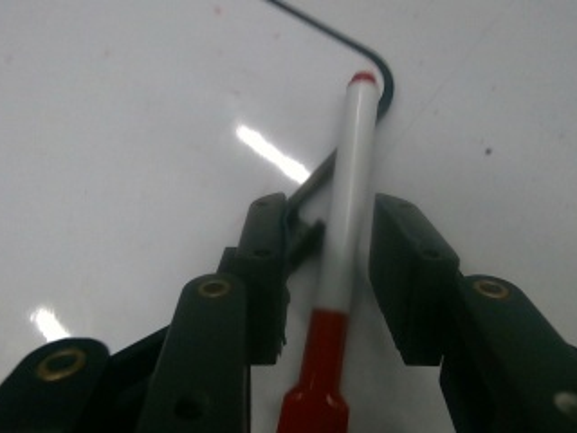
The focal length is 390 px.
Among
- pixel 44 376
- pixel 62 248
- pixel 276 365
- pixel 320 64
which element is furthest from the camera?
pixel 320 64

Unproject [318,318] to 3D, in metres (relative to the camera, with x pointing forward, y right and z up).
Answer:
(0.092, 0.007, -0.024)

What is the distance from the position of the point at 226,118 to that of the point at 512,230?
100 mm

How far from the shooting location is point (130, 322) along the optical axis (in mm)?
112

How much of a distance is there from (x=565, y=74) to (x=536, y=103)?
1.8cm

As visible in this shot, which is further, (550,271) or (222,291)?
(550,271)

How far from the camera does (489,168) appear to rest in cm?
12.6

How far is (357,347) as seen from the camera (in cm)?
10.5

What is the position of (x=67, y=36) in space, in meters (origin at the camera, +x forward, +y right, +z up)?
(0.157, -0.088, 0.071)

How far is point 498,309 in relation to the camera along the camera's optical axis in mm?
63

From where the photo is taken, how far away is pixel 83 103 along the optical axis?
0.14m

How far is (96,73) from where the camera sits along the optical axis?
0.15 metres

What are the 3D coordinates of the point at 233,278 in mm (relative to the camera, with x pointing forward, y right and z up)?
(72, -10, -11)

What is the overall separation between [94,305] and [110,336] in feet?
0.04

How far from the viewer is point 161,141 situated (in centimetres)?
13.5

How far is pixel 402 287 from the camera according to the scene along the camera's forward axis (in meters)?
0.08

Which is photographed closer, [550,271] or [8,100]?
[550,271]

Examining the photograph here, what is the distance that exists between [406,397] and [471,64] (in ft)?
0.39

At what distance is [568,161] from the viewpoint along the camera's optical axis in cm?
12.6

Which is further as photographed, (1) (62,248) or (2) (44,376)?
(1) (62,248)

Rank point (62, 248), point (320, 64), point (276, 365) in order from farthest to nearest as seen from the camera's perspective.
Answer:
point (320, 64) > point (62, 248) > point (276, 365)

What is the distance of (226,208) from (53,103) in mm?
79

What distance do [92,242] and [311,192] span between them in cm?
6.9
